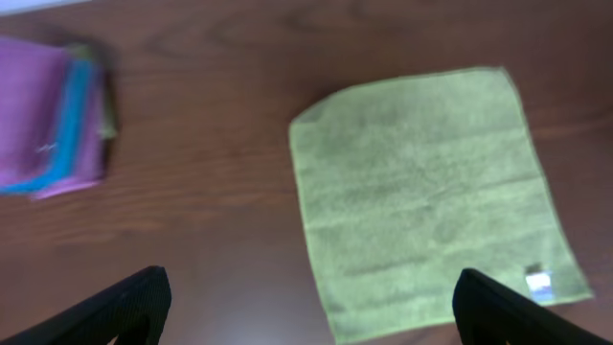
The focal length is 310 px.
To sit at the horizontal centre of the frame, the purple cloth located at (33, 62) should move right.
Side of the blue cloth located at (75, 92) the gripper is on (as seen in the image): right
